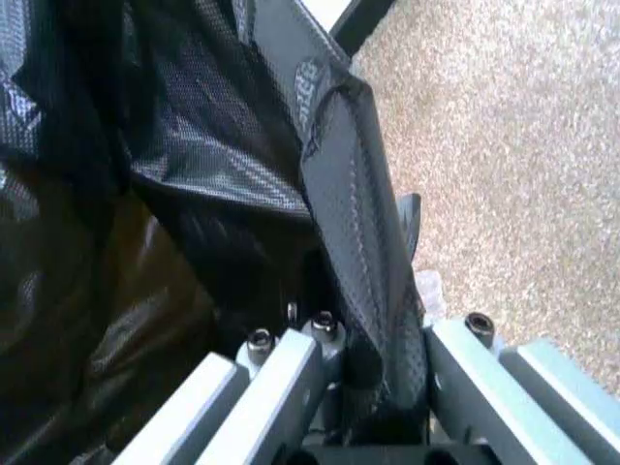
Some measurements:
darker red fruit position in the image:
can't see any darker red fruit
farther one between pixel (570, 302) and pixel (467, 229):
pixel (467, 229)
